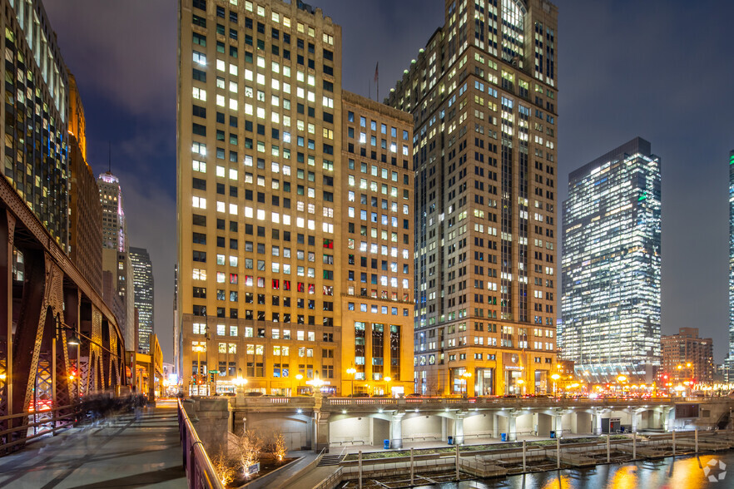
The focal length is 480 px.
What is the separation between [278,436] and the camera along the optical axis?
5275cm

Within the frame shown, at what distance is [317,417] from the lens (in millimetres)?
56062

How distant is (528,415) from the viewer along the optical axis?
3071 inches

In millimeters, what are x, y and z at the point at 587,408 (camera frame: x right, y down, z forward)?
(36554, 27295, 79625)

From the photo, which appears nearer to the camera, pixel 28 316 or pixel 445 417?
pixel 28 316

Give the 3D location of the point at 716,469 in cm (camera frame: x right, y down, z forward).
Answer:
(4327, 2783, 5928)

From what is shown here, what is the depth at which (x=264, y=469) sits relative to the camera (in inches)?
1764

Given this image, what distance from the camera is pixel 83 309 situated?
32438 mm

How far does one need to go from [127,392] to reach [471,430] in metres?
46.6

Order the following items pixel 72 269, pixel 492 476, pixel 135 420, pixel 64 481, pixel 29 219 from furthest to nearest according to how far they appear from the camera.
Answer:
pixel 492 476, pixel 135 420, pixel 72 269, pixel 29 219, pixel 64 481

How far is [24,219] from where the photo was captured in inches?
599

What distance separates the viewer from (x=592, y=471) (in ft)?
186

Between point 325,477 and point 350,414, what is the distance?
48.4ft

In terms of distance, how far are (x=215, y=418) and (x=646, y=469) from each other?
52.0m

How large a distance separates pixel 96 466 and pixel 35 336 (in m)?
4.93

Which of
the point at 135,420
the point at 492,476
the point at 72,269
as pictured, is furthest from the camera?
the point at 492,476

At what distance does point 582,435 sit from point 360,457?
165ft

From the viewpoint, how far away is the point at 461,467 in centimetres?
5350

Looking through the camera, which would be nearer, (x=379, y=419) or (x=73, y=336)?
(x=73, y=336)

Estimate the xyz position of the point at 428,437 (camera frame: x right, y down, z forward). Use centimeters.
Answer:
(871, 2719, 6738)

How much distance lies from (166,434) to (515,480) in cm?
4114

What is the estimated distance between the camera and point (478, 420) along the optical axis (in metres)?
71.3

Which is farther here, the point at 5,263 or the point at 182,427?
the point at 182,427
